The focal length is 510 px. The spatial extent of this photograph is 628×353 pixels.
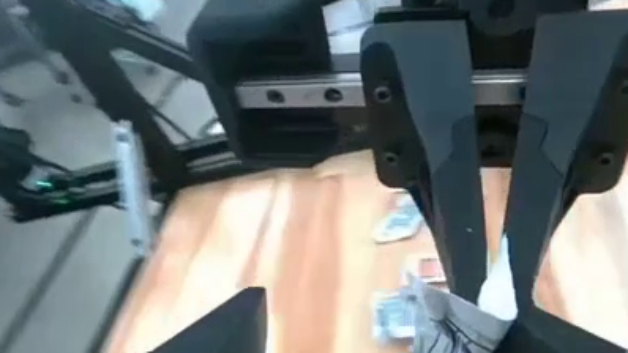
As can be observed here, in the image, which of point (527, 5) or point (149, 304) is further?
point (149, 304)

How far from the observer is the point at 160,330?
1.359ft

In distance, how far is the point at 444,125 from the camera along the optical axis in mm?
114

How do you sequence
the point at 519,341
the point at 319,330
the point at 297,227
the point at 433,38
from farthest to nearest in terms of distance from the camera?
the point at 297,227, the point at 319,330, the point at 433,38, the point at 519,341

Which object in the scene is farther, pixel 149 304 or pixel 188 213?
pixel 188 213

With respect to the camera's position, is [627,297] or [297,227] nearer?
[627,297]

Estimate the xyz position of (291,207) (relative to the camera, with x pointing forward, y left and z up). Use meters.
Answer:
(0.462, 0.020, -0.028)

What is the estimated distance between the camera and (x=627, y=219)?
1.061 ft

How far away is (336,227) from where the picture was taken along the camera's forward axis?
421mm

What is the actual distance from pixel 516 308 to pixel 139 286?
0.430m

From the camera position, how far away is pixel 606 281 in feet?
0.982

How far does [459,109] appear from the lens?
0.381 ft

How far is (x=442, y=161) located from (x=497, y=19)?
3.7cm

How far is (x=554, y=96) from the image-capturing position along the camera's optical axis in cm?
12.4

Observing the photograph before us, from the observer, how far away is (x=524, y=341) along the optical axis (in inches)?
3.25

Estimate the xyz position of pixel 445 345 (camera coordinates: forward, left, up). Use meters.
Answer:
(0.097, -0.026, -0.033)

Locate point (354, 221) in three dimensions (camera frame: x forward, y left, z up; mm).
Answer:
(418, -33, -37)

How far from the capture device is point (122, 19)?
525mm

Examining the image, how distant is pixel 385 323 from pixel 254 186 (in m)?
0.220

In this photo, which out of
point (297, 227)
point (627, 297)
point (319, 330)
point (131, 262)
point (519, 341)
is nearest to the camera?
point (519, 341)

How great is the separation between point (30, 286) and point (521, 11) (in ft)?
7.221

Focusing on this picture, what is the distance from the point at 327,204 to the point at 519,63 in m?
0.318

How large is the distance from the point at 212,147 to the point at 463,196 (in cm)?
48.1
